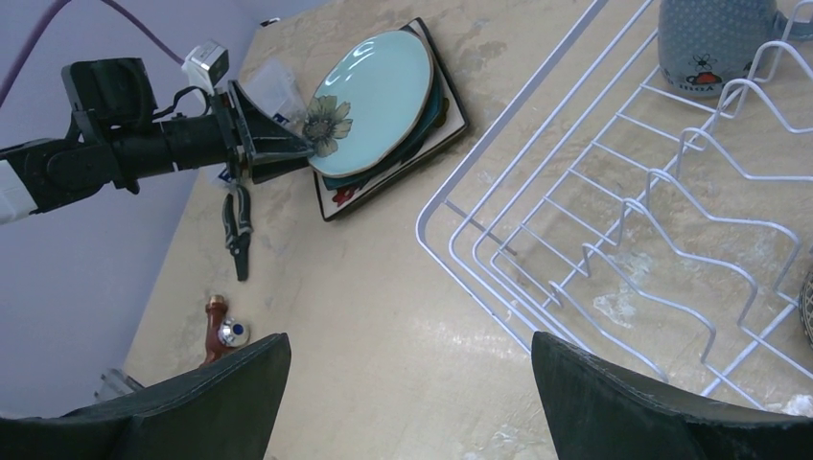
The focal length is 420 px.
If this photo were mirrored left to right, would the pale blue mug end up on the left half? yes
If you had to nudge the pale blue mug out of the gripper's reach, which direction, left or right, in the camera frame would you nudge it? right
